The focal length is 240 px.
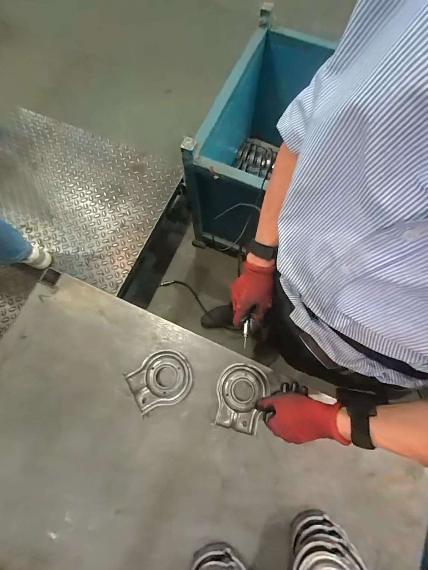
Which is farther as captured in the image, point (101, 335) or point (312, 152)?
point (101, 335)

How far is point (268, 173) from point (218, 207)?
0.363 meters

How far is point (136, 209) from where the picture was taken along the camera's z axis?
1094mm

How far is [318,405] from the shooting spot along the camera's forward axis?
0.362 m

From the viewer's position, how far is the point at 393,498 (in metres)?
0.444

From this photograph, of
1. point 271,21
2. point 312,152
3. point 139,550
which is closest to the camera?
point 312,152

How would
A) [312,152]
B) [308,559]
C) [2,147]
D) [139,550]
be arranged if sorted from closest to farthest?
[312,152], [308,559], [139,550], [2,147]

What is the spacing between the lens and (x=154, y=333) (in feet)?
1.679

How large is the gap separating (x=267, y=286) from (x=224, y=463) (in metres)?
0.345

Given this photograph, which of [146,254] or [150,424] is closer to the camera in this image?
[150,424]

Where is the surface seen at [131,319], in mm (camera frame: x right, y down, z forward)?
(-179, 76, 520)

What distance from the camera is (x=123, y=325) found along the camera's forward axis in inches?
20.47

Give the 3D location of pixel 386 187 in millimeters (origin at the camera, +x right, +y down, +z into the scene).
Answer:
(185, -104, 255)

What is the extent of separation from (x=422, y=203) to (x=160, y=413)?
1.679ft

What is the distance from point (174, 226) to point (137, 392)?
41.74 inches

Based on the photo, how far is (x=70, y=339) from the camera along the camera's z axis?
51.2 centimetres

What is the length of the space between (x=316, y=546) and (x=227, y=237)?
1087 mm

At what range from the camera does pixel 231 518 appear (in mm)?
433

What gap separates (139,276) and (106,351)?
0.738 m

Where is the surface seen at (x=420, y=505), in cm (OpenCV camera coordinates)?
(38.1, 40.7, 43.9)

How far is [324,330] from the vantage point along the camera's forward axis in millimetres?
343

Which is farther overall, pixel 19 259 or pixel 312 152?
pixel 19 259

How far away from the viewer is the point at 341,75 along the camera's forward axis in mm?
224
